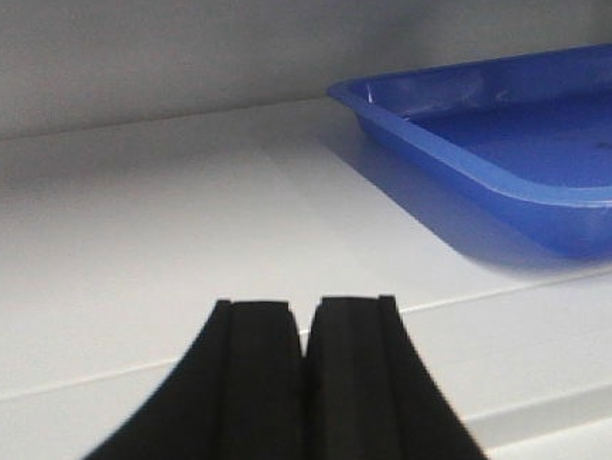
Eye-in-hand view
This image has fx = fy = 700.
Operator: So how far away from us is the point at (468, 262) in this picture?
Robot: 264mm
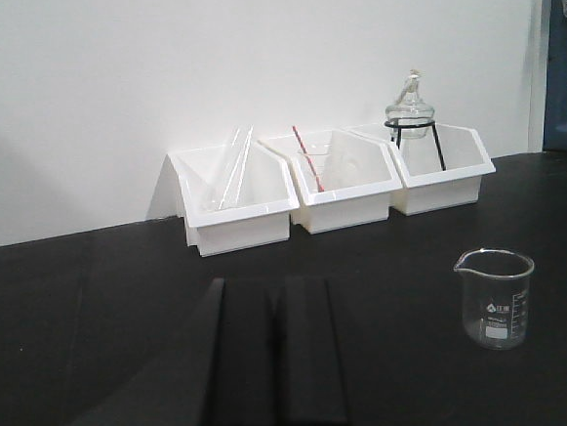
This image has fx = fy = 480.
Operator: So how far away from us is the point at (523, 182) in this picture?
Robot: 852mm
